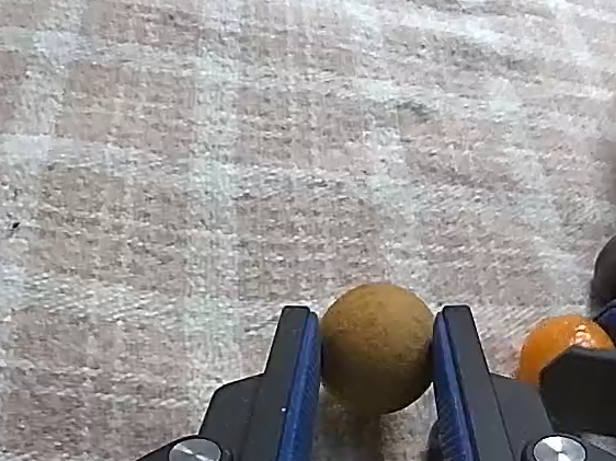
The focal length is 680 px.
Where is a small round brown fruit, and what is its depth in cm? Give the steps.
Pixel: (379, 326)
Edges: (376, 284), (376, 415)
Size in pixels = 415 - 284 = 131 px
Physical size ≈ 2.6 cm
Depth = focal length * physical size / size in pixels = 680 * 2.6 / 131 = 13.5 cm
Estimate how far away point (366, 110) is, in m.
0.20
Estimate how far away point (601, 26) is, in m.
0.29
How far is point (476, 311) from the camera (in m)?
0.17
